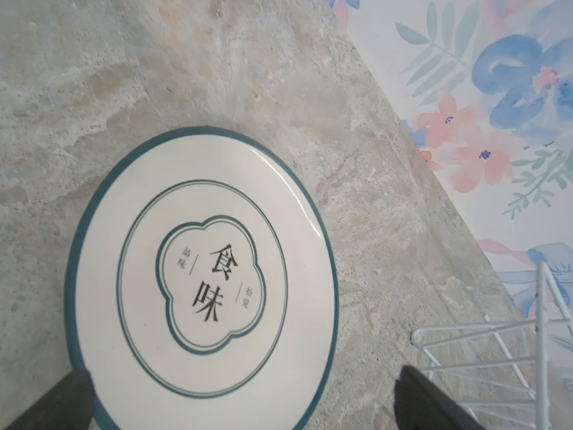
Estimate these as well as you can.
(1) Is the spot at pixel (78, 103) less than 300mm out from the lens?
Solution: Yes.
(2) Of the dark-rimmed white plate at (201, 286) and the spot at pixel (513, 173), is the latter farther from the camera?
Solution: Yes.
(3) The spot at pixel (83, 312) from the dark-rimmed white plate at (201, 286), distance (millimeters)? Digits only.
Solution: 68
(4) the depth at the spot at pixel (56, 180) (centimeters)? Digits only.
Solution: 14.1
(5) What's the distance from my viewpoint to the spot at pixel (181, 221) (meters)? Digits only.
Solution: 0.182
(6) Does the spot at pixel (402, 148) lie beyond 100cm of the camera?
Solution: No.
